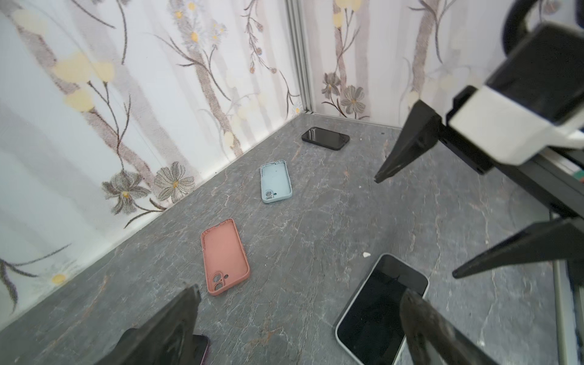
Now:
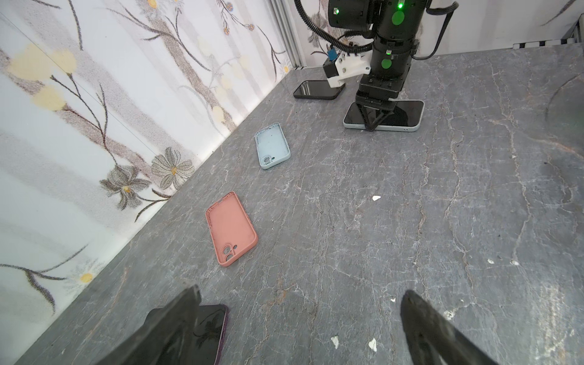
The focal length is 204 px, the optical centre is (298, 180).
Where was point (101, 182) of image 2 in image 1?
[103, 184]
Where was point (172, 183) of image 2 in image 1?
[170, 196]
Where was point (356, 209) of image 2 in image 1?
[347, 262]
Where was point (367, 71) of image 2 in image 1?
moved
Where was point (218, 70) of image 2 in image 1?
[237, 101]
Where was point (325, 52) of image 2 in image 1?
[334, 105]
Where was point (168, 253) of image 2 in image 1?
[155, 269]
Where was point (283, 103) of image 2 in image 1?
[290, 142]
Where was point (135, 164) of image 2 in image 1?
[140, 172]
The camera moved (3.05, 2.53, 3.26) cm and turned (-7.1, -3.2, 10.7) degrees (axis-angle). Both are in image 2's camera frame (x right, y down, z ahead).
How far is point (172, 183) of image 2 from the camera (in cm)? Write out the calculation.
Match in image 1: (170, 196)
Lens distortion: small
Corrected for the turn = (170, 196) rotated by (7.1, 3.2, -10.7) degrees = (189, 192)
Parallax in x = 189 − 172 = 17 px
Pixels from centre = 189 − 298 = -109 px
Depth = (focal length × move right − pixels from centre × move ahead) / parallax = (204 × 3.05 − (-109) × 3.26) / 17 = (622.2 − (-355.34)) / 17 = 977.54 / 17 = 57.5 cm
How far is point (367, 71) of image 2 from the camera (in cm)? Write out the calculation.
Match in image 1: it moved, so can't triangulate
Depth ≈ 35.2 cm
